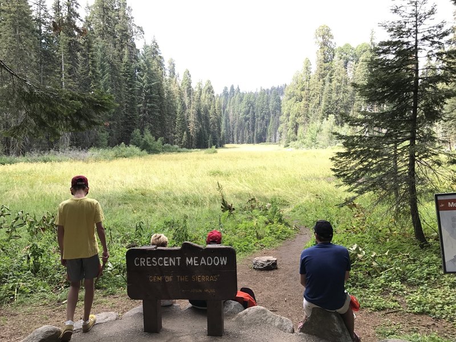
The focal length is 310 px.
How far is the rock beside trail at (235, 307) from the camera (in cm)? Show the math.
Edge pixels: (223, 309), (244, 309)
True span ~ 26.8 cm
Span in the image = 244 - 223 = 21 px
Depth = focal length * true span / span in the image = 310 * 26.8 / 21 = 395.6 cm
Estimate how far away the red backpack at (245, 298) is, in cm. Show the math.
Edge pixels: (234, 298), (255, 298)
True span ~ 28.4 cm
Span in the image = 255 - 234 = 21 px
Depth = focal length * true span / span in the image = 310 * 28.4 / 21 = 419.2 cm
